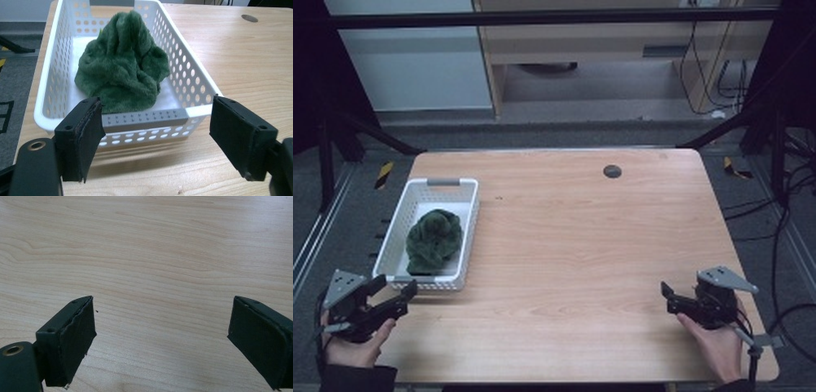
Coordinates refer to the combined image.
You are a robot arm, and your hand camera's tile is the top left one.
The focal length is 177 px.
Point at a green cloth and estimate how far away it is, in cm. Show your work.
Location: (123, 64)
Edges: (96, 39), (156, 99)
Apparent size = sqrt((156 - 96)^2 + (99 - 39)^2) = 85 px
Physical size ≈ 10.3 cm
Depth = focal length * physical size / apparent size = 177 * 10.3 / 85 = 21.4 cm
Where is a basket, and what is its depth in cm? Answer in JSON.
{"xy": [186, 69], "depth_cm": 23.3}
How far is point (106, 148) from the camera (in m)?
0.206
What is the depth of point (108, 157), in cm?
19.9
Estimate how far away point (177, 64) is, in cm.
25.3
